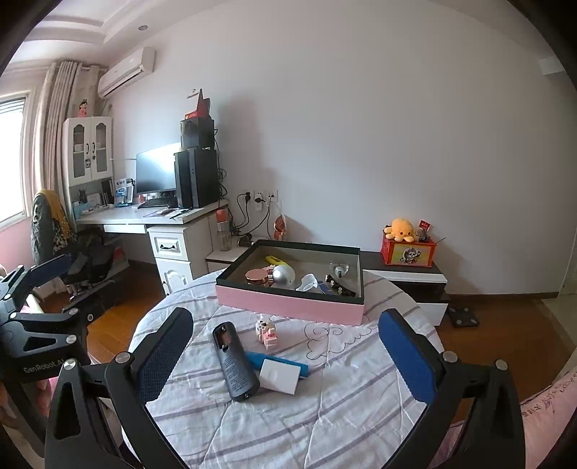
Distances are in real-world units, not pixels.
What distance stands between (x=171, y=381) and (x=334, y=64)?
1.688m

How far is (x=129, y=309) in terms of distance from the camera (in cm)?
143.4

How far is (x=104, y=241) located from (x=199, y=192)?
131.5 centimetres

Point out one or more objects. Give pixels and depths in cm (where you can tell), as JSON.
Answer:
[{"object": "pink bedcover", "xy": [548, 408]}, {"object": "round table", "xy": [361, 415], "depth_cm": 19.8}, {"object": "white card", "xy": [280, 375], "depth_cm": 24.7}]

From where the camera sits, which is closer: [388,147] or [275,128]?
[388,147]

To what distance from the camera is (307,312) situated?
37.8 cm

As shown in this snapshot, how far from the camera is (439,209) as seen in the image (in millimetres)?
1228

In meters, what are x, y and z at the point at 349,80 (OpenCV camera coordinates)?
(0.421, -1.068, 1.091)

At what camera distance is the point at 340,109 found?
1.179m

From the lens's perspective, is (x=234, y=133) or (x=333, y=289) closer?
(x=333, y=289)

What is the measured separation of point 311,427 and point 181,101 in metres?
2.000

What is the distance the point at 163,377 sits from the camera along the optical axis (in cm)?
7.0

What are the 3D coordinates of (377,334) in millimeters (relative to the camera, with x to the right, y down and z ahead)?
(157, 147, 330)

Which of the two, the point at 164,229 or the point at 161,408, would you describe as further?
the point at 164,229

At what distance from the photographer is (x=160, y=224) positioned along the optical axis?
1.136 m

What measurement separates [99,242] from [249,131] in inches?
66.38

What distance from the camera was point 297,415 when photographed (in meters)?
0.209

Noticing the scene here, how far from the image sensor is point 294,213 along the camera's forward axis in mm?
1486
